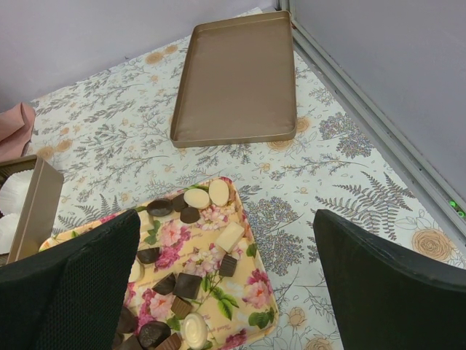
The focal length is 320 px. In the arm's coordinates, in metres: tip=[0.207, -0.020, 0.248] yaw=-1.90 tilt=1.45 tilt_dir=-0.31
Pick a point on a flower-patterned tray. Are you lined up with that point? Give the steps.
Flower-patterned tray: pixel (236, 305)
Going straight down, the gripper lands at: (272, 309)
Offset right in the picture ≈ -0.041 m
Offset up in the picture ≈ 0.007 m
Picture right, in the arm's axes = (cos(yaw), sin(yaw)) = (cos(-1.90), sin(-1.90)) = (-0.323, -0.946)
Picture up, in the arm's axes = (-sin(yaw), cos(yaw)) = (0.946, -0.323)
Move = offset right × picture right + offset up × picture up = -0.041 × (-0.323, -0.946) + 0.007 × (0.946, -0.323) = (0.020, 0.037) m
Target = tip + move = (0.207, -0.020) + (0.020, 0.037) = (0.227, 0.017) m
Distance to move = √(0.020² + 0.037²) = 0.042 m
Lined up (within 0.02 m)? 0.042 ≥ 0.02, so no
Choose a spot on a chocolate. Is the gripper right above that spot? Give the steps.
Chocolate: pixel (188, 281)
Going straight down, the gripper lands at: (272, 309)
Offset right in the picture ≈ -0.095 m
Offset up in the picture ≈ 0.033 m
Picture right, in the arm's axes = (cos(yaw), sin(yaw)) = (cos(-1.90), sin(-1.90)) = (-0.323, -0.946)
Picture up, in the arm's axes = (-sin(yaw), cos(yaw)) = (0.946, -0.323)
Move = offset right × picture right + offset up × picture up = -0.095 × (-0.323, -0.946) + 0.033 × (0.946, -0.323) = (0.062, 0.079) m
Target = tip + move = (0.207, -0.020) + (0.062, 0.079) = (0.269, 0.059) m
Distance to move = √(0.062² + 0.079²) = 0.100 m
Lined up (within 0.02 m)? 0.100 ≥ 0.02, so no
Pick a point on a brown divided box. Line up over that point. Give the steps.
Brown divided box: pixel (38, 211)
Going straight down, the gripper lands at: (272, 309)
Offset right in the picture ≈ -0.330 m
Offset up in the picture ≈ 0.143 m
Picture right, in the arm's axes = (cos(yaw), sin(yaw)) = (cos(-1.90), sin(-1.90)) = (-0.323, -0.946)
Picture up, in the arm's axes = (-sin(yaw), cos(yaw)) = (0.946, -0.323)
Move = offset right × picture right + offset up × picture up = -0.330 × (-0.323, -0.946) + 0.143 × (0.946, -0.323) = (0.242, 0.266) m
Target = tip + move = (0.207, -0.020) + (0.242, 0.266) = (0.449, 0.246) m
Distance to move = √(0.242² + 0.266²) = 0.360 m
Lined up already (within 0.02 m)? 0.360 ≥ 0.02, so no
